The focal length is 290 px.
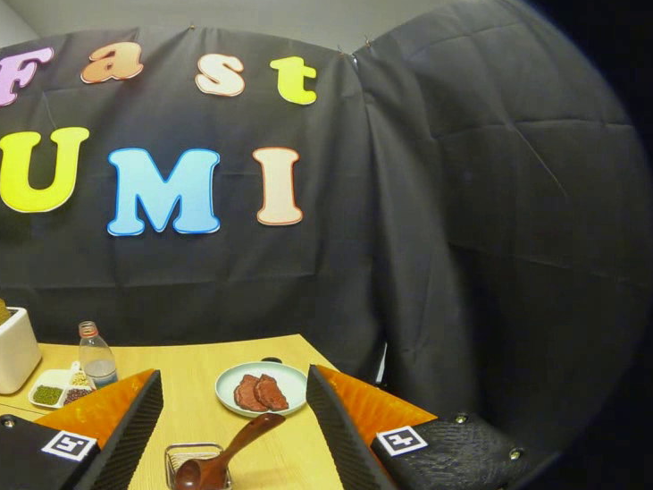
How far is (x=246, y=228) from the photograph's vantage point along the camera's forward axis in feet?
2.864

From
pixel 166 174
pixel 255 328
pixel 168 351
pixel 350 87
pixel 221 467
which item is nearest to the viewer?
pixel 221 467

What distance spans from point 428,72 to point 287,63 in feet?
1.923

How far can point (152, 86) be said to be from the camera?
27.89 inches

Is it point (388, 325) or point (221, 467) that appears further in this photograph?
point (388, 325)

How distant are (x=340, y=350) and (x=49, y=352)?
99.1cm

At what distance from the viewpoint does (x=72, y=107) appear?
1.827 feet

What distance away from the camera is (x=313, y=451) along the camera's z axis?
35.1 centimetres

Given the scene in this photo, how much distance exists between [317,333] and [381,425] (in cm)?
96.0

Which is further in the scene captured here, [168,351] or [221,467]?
[168,351]

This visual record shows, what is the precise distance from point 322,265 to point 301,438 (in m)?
0.686

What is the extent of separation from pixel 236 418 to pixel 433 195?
0.903m

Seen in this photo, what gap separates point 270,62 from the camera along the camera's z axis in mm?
948

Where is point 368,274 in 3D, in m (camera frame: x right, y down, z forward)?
(0.164, 0.125, 1.085)

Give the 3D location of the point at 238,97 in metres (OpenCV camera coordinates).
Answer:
(-0.270, -0.604, 0.869)

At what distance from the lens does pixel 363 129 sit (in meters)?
1.124

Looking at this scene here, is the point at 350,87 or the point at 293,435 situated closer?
the point at 293,435

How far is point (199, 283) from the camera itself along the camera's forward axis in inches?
31.54

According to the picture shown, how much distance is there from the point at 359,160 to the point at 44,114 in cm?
117.8

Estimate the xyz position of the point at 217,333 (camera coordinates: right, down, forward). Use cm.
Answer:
(-33.4, 32.6, 82.9)

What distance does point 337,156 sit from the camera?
105.8 centimetres

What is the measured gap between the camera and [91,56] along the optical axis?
0.552m

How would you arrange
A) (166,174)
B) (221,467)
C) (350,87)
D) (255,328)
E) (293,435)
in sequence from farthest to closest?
(350,87), (255,328), (166,174), (293,435), (221,467)
